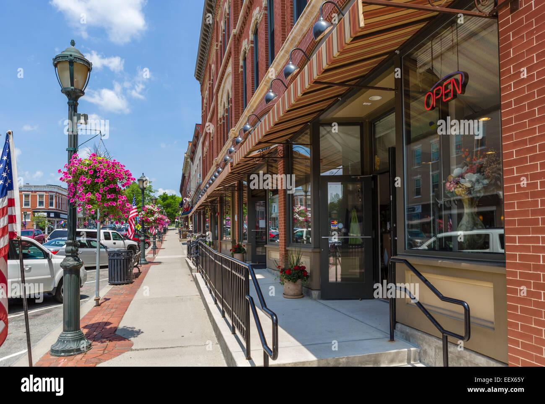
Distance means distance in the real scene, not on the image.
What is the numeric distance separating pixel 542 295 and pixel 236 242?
14.0 meters

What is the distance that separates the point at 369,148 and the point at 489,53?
408 cm

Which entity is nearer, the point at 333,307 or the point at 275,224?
the point at 333,307

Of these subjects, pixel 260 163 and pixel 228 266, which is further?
pixel 260 163

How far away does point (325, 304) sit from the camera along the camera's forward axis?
717cm

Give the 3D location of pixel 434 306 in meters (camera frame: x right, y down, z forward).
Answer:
(1.91, 1.22, 4.41)

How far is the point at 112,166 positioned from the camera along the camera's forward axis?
19.3 feet

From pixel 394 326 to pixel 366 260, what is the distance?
245 cm

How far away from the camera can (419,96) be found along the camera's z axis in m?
4.81

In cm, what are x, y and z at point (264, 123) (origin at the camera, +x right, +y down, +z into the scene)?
(-15, -150, 717)

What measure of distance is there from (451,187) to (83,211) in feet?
17.6

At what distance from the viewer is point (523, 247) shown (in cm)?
312

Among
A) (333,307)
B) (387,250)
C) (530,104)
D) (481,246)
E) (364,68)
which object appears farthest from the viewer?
(387,250)

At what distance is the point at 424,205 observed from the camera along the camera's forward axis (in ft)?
15.4

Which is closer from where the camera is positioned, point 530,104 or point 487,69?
point 530,104

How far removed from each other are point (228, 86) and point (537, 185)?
18.9 m

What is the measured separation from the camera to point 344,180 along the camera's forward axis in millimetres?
7691

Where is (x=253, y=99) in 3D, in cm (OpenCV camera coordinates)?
(-71, -374, 1371)

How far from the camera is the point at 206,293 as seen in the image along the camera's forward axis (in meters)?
8.74

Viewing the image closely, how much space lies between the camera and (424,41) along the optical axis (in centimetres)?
453

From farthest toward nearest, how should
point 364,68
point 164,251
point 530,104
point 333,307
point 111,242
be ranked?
point 164,251, point 111,242, point 333,307, point 364,68, point 530,104

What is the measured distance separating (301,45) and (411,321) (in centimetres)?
668

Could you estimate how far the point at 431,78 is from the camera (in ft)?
15.0
